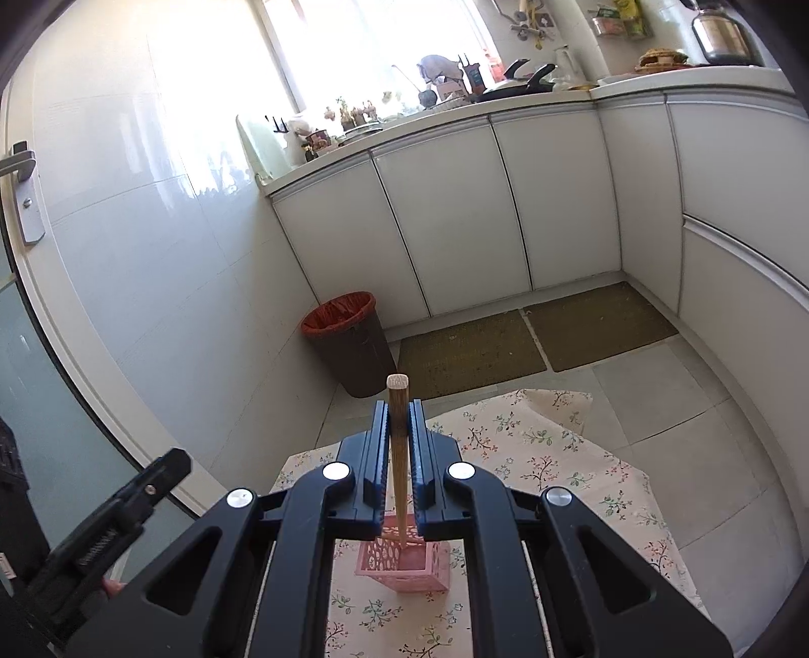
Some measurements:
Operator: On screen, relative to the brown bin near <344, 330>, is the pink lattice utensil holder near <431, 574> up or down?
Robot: Down.
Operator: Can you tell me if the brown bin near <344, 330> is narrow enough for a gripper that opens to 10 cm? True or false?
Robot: False.
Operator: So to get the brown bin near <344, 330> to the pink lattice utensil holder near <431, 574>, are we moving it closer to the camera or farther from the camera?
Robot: Closer.
